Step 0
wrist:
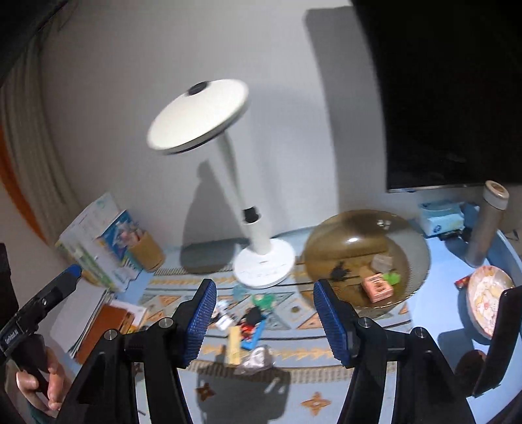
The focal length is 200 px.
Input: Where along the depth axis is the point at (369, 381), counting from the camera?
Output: 4.5 cm.
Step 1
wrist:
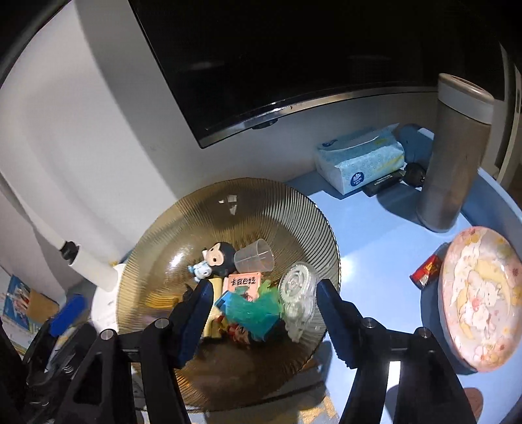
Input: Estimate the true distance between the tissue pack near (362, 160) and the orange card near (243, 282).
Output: 23.3 cm.
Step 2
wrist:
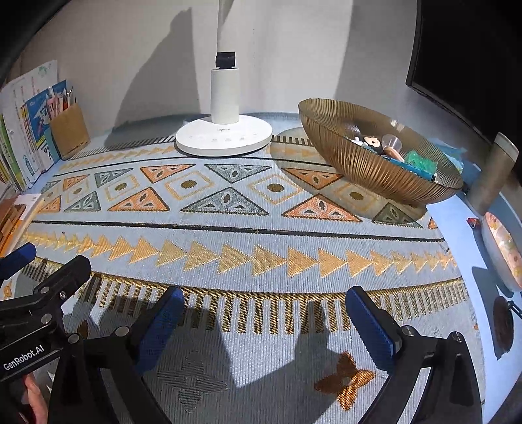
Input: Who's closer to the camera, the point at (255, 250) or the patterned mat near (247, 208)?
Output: The point at (255, 250).
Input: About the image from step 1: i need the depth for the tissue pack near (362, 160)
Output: 25.2 cm.
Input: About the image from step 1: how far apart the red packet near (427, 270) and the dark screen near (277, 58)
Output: 26.6 cm.
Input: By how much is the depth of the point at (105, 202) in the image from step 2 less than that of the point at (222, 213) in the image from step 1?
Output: 9.9 cm.
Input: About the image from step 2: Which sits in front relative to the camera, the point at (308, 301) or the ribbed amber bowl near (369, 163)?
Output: The point at (308, 301).
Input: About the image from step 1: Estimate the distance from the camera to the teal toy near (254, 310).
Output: 17.5 cm.
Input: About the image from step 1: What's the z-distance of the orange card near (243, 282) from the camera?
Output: 22.6 cm.
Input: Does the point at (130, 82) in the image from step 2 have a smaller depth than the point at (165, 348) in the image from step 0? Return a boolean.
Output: False
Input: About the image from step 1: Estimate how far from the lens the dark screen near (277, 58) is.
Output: 11.8 cm.
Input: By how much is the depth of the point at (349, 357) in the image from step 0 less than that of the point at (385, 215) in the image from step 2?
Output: 14.3 cm.
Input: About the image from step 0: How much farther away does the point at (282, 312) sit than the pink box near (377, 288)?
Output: 6.1 cm.
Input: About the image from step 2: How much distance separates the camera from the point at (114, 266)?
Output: 13.9 cm.
